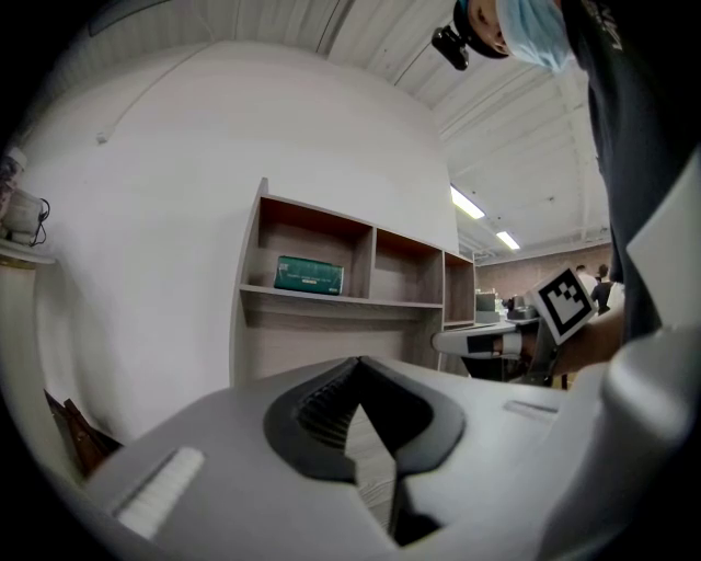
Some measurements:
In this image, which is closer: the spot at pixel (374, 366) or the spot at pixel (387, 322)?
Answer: the spot at pixel (374, 366)
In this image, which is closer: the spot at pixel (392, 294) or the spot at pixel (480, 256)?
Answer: the spot at pixel (392, 294)
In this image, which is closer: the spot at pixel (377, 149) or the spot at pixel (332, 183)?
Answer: the spot at pixel (332, 183)
